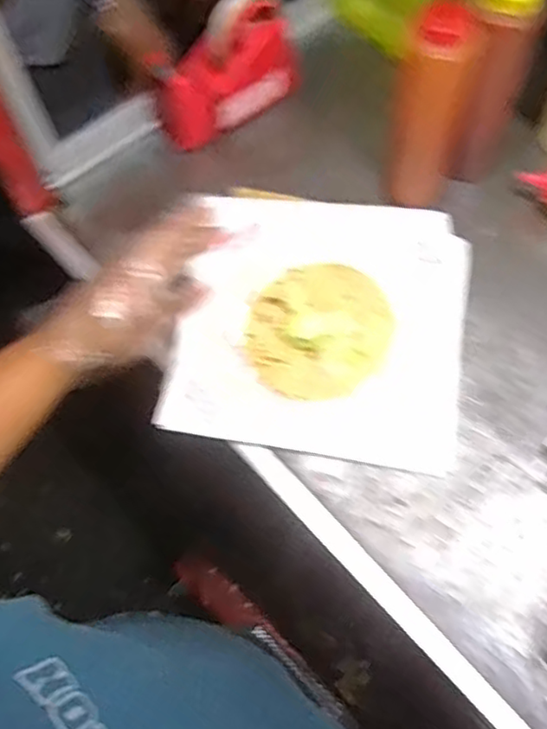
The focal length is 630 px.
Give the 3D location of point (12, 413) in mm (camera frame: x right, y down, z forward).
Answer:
(-191, 39, 478)

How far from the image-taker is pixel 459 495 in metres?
0.53

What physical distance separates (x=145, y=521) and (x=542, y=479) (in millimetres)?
789

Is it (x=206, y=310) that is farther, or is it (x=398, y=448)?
(x=206, y=310)

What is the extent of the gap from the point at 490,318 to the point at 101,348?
0.36 metres

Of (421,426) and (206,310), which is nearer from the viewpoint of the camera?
(421,426)

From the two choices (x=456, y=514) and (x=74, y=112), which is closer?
(x=456, y=514)

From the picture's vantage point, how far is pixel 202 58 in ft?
2.28

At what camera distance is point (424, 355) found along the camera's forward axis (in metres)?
0.58

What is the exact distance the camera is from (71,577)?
3.780ft

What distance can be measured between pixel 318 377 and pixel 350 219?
7.26 inches

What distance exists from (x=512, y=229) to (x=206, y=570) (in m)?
0.70

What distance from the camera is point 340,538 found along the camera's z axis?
0.52 m

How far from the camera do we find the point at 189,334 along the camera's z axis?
23.94 inches

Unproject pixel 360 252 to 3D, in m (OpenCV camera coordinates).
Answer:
(0.090, -0.111, 0.645)

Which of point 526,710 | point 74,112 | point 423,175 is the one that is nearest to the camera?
point 526,710

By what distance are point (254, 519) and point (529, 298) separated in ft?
1.95

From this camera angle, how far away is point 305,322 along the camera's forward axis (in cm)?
60.3

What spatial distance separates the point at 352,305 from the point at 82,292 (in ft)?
0.82

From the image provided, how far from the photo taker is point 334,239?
653 millimetres

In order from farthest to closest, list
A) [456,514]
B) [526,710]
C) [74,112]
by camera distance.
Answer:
1. [74,112]
2. [456,514]
3. [526,710]

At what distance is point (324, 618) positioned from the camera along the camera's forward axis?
0.93 metres

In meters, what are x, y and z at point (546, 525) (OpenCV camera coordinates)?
(0.235, 0.138, 0.508)
